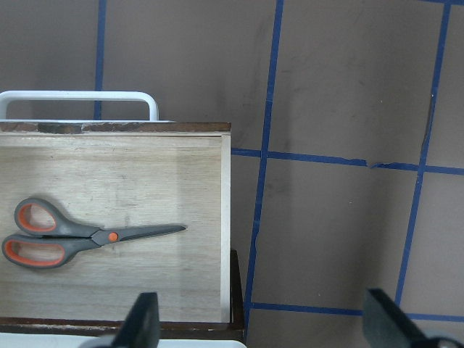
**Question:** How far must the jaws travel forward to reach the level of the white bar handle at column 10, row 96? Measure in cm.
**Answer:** 19.6 centimetres in the pointing direction.

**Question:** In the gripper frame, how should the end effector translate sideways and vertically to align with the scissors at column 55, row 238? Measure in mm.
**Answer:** The alignment correction needed for the scissors at column 55, row 238 in the gripper's frame is 213 millimetres to the left and 34 millimetres down.

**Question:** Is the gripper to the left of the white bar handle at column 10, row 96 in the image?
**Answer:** no

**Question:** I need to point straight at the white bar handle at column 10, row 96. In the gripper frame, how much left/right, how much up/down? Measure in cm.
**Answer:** Aligning the claw with the white bar handle at column 10, row 96 in the tool frame takes 24.2 centimetres to the left and 12.2 centimetres up.

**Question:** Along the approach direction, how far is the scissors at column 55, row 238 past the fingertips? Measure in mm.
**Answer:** Something like 216 millimetres.

